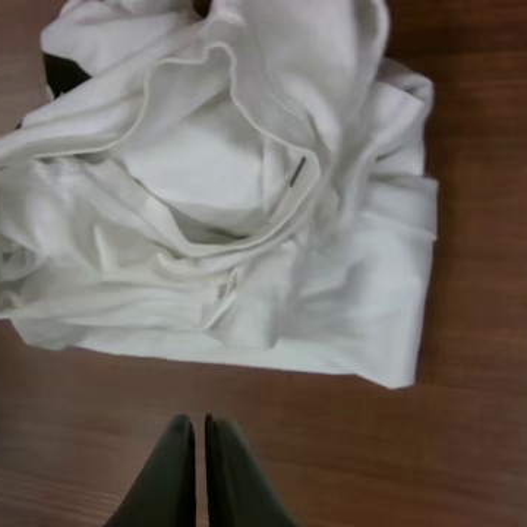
fingertips to the white garment at pixel <192, 220>, forward component along the tool axis only?
A. 4.9 inches
B. 9.5 inches
-> A
Where does the white garment at pixel <192, 220> sit laterally compared with the fingertips?
-> Left 0.3 inches
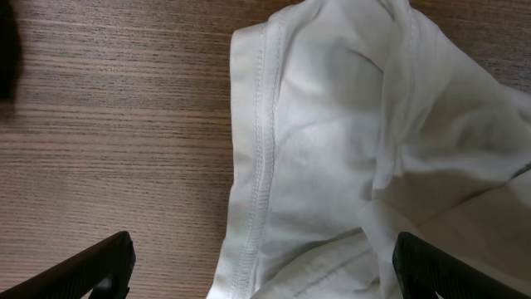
fingertips to the white garment at pixel <382, 131>, forward component along the tool axis only?
A. 6.4 inches
B. 3.5 inches
C. 1.9 inches
D. 1.0 inches
-> C
Where does the white garment at pixel <382, 131> sit laterally compared with the fingertips?
A. left 2.2 inches
B. right 2.2 inches
-> B
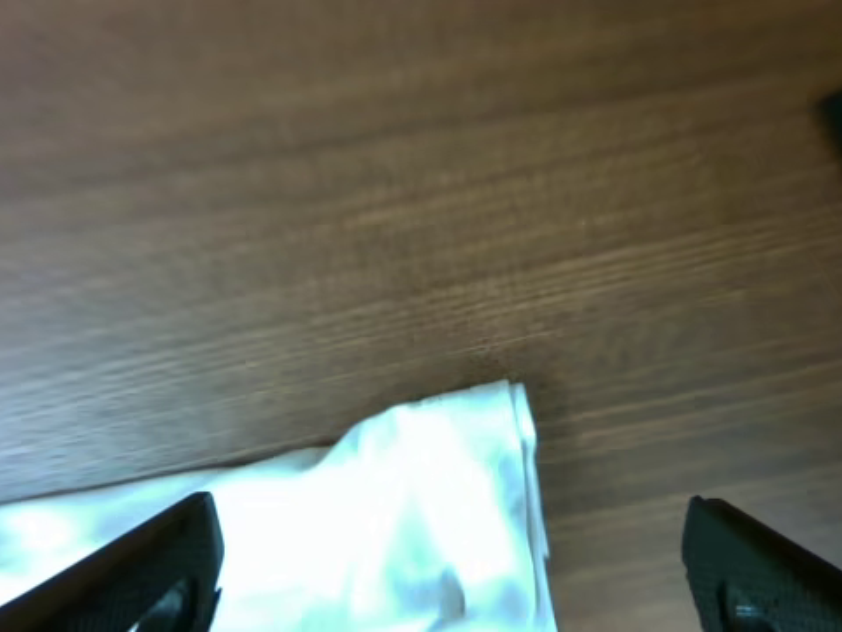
fingertips to the white cloth at pixel <386, 538>, forward component along the tool axis only?
A. 1.2 inches
B. 4.4 inches
C. 2.9 inches
D. 1.9 inches
-> D
Where does the white cloth at pixel <386, 538> sit laterally compared with the fingertips?
A. right 0.9 inches
B. left 0.9 inches
-> B
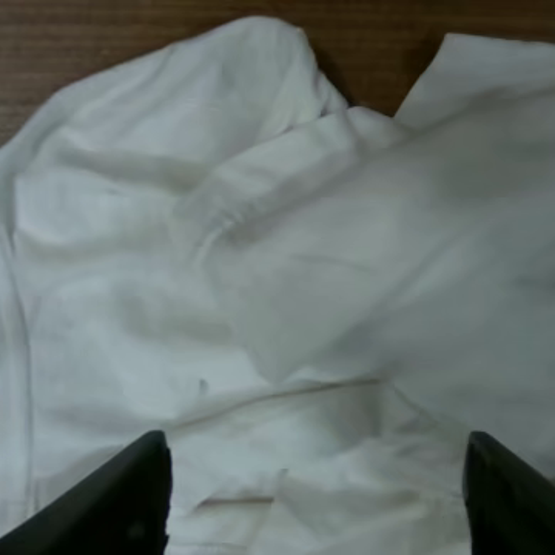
fingertips to the white garment at pixel <507, 262>, forward component along the tool axis only?
A. 1.0 inches
B. 5.0 inches
C. 2.3 inches
-> B
Where does the white garment at pixel <507, 262> sit laterally compared with the fingertips?
A. left 3.2 inches
B. right 3.2 inches
-> B
